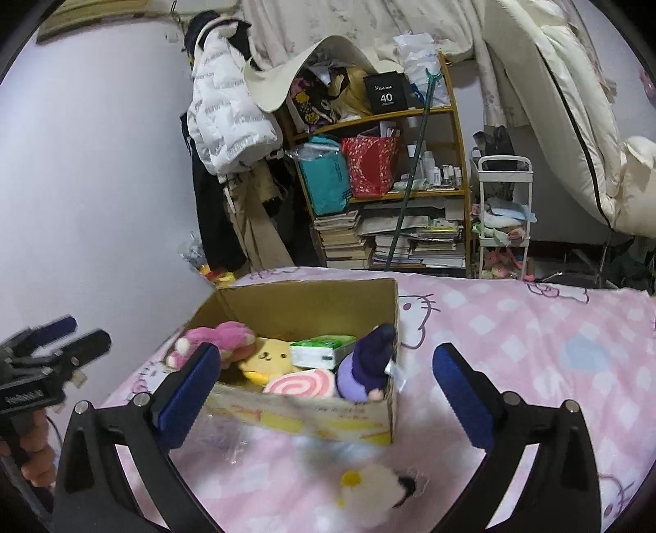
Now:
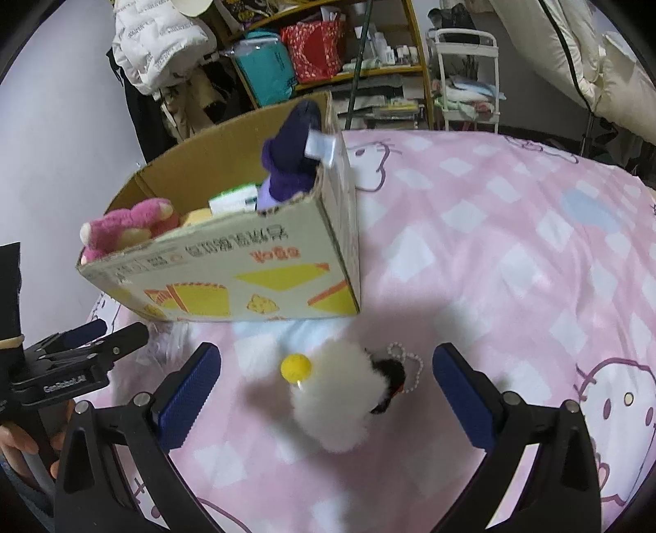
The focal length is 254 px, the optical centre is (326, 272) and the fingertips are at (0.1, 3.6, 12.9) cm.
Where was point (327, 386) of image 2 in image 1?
[369, 492]
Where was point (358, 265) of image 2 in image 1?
[396, 412]
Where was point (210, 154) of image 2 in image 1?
[290, 300]
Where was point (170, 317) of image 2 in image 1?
[238, 419]
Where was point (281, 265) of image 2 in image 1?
[353, 421]
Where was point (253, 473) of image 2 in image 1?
out of view
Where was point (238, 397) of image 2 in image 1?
[295, 487]
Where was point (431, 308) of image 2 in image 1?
[441, 444]
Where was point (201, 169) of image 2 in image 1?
[279, 308]
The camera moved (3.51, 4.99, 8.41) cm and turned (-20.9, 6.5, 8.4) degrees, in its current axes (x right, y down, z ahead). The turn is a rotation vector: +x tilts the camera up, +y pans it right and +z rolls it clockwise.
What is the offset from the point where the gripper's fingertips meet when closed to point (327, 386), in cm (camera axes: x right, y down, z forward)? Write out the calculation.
Same point in image 1: (369, 492)
Lens distortion: too large to triangulate
Depth ≈ 11.0 cm
Right of the camera ≈ 0.0 cm
Down from the camera ≈ 5.3 cm
Offset = (right, down, depth) - fingertips = (0.0, 5.3, 11.0) - (0.1, 3.6, 12.9) = (-0.1, 1.7, -1.9) cm
Between the fingers? maybe
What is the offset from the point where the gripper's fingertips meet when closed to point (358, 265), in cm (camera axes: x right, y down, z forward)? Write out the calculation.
Same point in image 1: (396, 412)
Lens distortion: too large to triangulate
Depth ≈ 19.3 cm
Right of the camera = (x - centre x) · depth / focal length = (358 - 326) · 19.3 / 254 = 2.4 cm
Down from the camera = (y - centre y) · depth / focal length = (265 - 272) · 19.3 / 254 = -0.5 cm
Offset = (right, down, depth) - fingertips = (2.4, -0.5, 19.3) - (0.1, 3.6, 12.9) = (2.3, -4.1, 6.4) cm
Between the fingers? no
